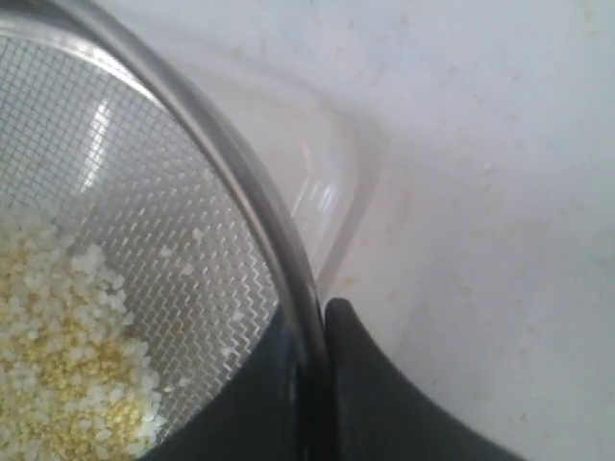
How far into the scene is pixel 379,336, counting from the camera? about 177 millimeters
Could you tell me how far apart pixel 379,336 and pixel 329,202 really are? about 54 millimeters
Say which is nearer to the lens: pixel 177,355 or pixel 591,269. pixel 177,355
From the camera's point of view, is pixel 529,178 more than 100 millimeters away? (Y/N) Y
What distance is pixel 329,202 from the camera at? about 169 millimeters
